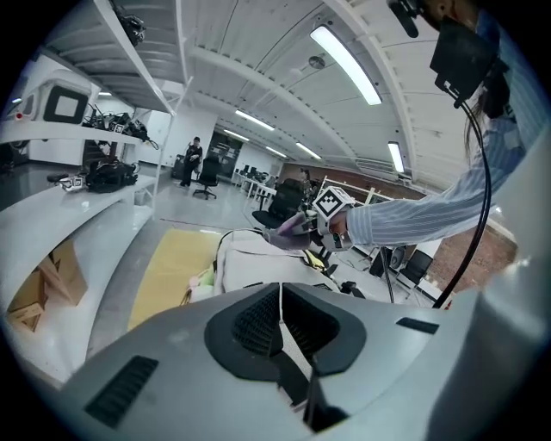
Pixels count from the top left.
### Say how far the backpack located at (254, 259) is from the point at (293, 268). Give it in meters.
0.10 m

### Estimate the camera's range to the point at (361, 113). Give it in meters.
1.85 m

### How much distance separates the camera from the backpack located at (254, 259)? Give it in meters.
0.29 m

### what depth is the point at (345, 152) at
Give it in meters.
3.55 m

### The point at (281, 152) further away than the point at (269, 99)?
yes

